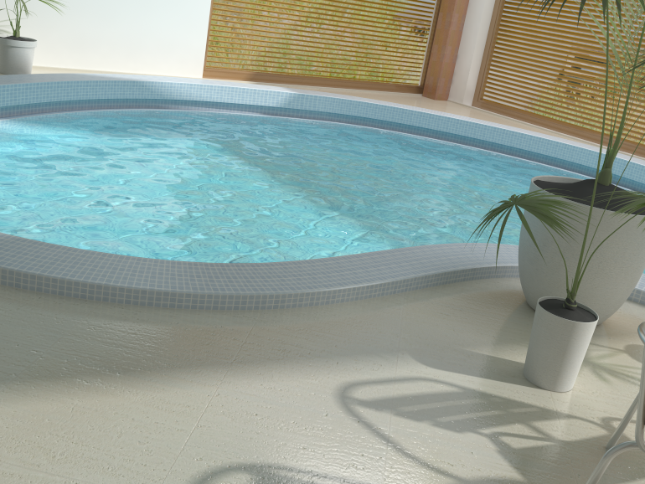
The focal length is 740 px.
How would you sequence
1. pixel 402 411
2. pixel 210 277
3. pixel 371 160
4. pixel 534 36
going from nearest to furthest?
1. pixel 402 411
2. pixel 210 277
3. pixel 371 160
4. pixel 534 36

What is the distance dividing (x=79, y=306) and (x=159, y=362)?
0.54 m

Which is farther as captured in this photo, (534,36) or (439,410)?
(534,36)

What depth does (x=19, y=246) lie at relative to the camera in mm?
3333

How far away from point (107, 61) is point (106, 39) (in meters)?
0.25

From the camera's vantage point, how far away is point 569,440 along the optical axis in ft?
8.83

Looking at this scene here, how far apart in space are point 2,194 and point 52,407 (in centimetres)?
300

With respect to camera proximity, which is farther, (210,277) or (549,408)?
(210,277)

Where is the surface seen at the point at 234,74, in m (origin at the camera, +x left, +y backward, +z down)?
(1.19, -10.08, -2.29)

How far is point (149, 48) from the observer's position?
907 centimetres

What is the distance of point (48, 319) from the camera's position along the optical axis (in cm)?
291

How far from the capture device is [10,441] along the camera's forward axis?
2186mm

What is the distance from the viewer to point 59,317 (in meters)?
2.94

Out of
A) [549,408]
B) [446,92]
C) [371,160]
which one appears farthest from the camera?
[446,92]

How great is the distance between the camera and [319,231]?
5.33 metres

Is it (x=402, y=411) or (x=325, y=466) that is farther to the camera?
(x=402, y=411)

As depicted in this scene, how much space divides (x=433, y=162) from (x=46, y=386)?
252 inches

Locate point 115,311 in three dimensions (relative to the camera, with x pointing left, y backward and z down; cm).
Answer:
(85, -307, 28)

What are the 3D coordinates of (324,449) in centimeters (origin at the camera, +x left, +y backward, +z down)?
(-1, -240, 66)

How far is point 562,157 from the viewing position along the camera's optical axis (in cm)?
922

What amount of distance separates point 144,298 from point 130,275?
6.2 inches

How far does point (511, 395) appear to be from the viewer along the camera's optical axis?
294 centimetres

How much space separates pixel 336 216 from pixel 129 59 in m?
4.52
